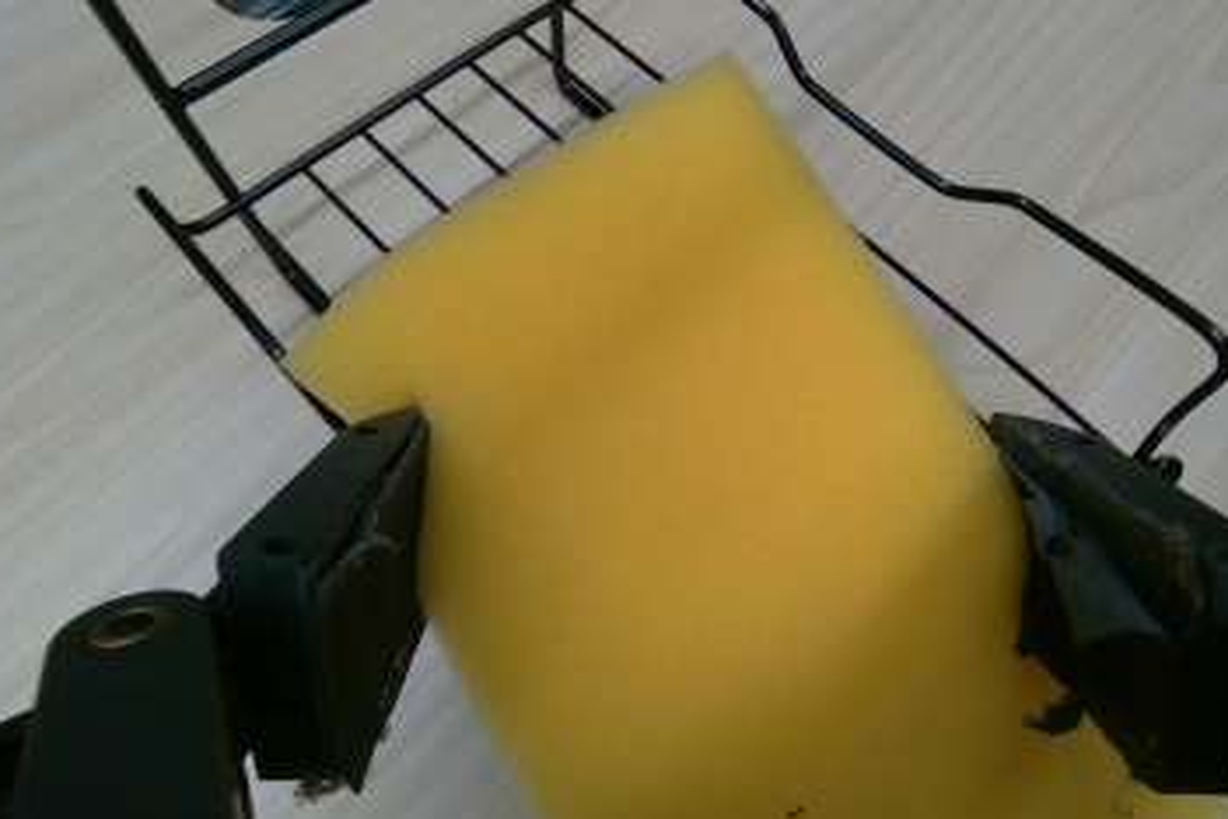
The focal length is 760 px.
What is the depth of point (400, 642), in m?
0.084
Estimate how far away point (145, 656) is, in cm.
6.0
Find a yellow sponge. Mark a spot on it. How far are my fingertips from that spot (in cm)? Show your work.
Where the fingertips would meet: at (708, 470), depth ≈ 11.4 cm
Yellow sponge: at (722, 530), depth ≈ 9.1 cm
Ahead = object depth − fingertip depth = 9.1 − 11.4 = -2.3 cm
Right of the fingertips ≈ 0.0 cm
Down from the fingertips ≈ 0.6 cm
Distance = √(ahead² + right² + down²) = √((-2.3)² + 0.0² + 0.6²) = 2.4 cm
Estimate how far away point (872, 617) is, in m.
0.088
